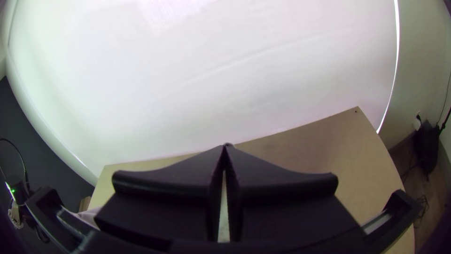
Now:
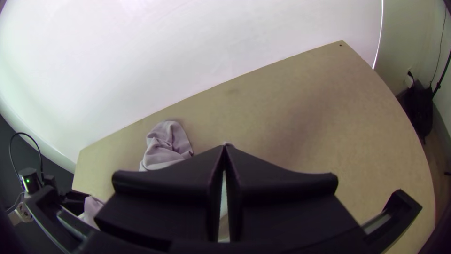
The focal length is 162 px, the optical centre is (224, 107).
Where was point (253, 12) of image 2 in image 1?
[293, 85]
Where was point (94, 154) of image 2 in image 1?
hidden
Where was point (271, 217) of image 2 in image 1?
on the gripper
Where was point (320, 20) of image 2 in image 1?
[342, 89]
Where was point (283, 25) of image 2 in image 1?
[314, 95]
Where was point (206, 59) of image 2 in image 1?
[250, 118]
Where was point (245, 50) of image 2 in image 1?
[281, 113]
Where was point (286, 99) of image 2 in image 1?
[309, 157]
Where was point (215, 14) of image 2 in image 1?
[264, 85]
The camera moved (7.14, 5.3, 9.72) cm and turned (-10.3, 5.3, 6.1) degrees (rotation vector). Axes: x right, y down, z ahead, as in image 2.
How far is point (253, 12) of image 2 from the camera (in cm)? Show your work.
Same point in image 1: (293, 85)
Lens distortion: too large to triangulate
Depth ≈ 29.2 cm
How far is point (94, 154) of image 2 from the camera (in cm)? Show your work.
Same point in image 1: hidden, so can't triangulate
Depth ≈ 49.1 cm
